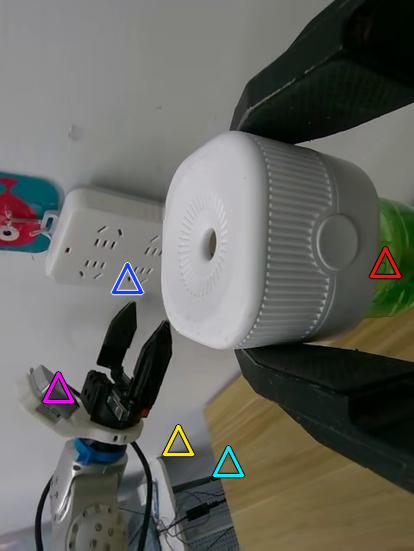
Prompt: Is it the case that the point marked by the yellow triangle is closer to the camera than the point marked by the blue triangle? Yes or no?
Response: no

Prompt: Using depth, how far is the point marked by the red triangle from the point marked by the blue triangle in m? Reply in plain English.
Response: The distance is about 0.235 meters.

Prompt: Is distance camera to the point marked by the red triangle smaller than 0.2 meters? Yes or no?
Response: yes

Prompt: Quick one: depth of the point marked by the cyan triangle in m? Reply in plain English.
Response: About 0.624 meters from the camera.

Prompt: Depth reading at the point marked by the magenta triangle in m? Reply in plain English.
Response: Maybe 0.280 meters.

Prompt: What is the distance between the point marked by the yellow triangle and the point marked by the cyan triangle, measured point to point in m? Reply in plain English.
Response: Around 0.311 meters.

